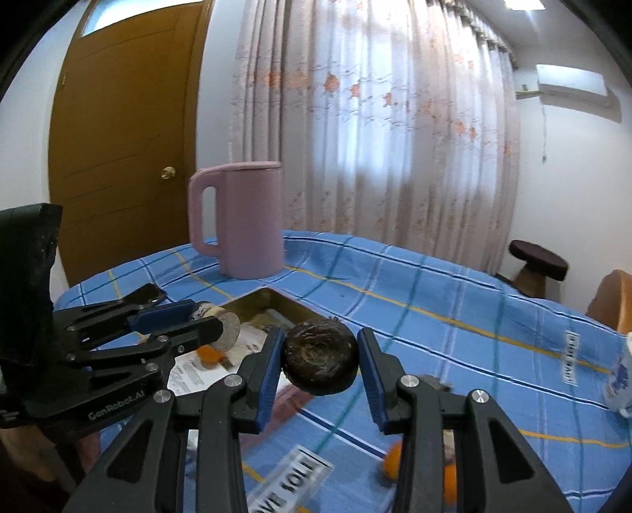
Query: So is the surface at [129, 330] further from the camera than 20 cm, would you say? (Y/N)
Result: N
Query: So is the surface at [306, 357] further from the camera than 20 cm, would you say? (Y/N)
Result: N
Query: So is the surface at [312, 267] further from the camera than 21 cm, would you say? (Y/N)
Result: Y
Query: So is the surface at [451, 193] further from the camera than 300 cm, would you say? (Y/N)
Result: N
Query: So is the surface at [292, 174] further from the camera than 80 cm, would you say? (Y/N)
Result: Y
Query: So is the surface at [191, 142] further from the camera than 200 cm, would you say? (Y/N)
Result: N
